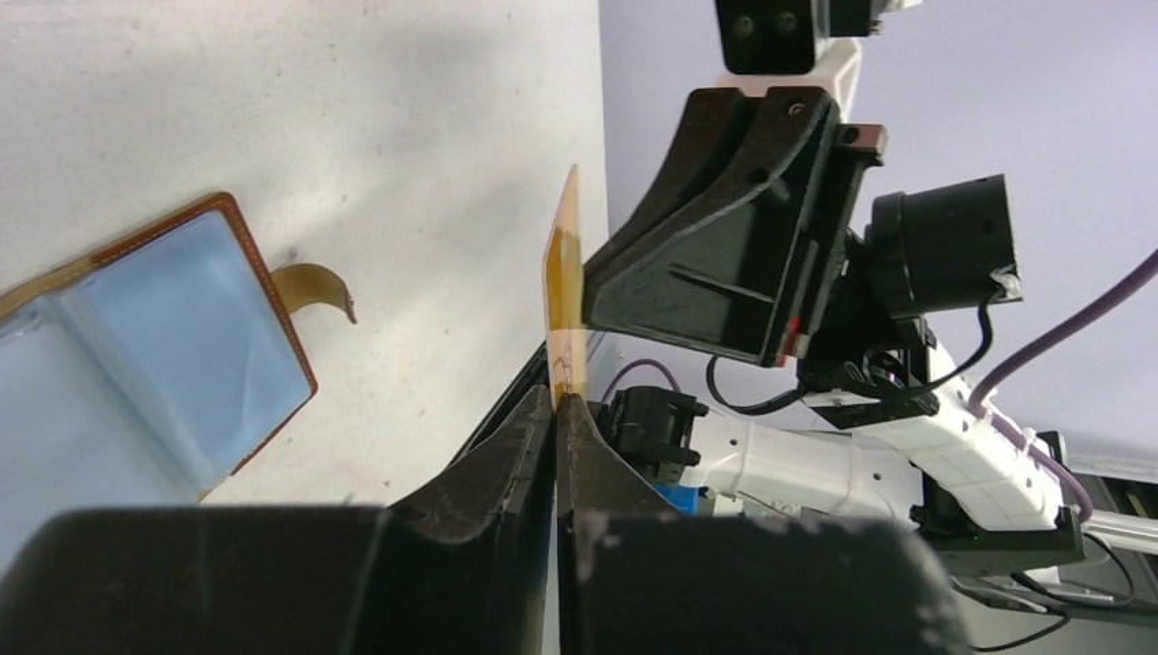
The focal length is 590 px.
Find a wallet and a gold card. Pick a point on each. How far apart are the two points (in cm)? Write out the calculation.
Wallet: pixel (159, 375), depth ~ 20.8 cm
Gold card: pixel (560, 258), depth ~ 13.4 cm
Offset across the image ~ 14.8 cm
Depth offset = 20.8 - 13.4 = 7.4 cm
Total distance = sqrt(offset across the image**2 + depth offset**2) = sqrt(14.8**2 + 7.4**2) = 16.5 cm
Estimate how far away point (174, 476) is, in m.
0.217
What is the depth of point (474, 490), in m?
0.082
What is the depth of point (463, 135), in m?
0.399
